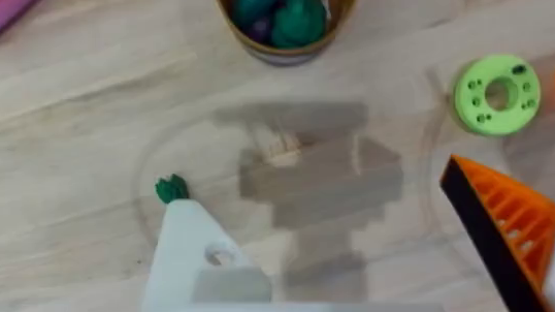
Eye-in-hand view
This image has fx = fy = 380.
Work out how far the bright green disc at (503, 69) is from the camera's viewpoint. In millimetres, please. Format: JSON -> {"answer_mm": 435}
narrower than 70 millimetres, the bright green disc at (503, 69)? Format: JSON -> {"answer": false}
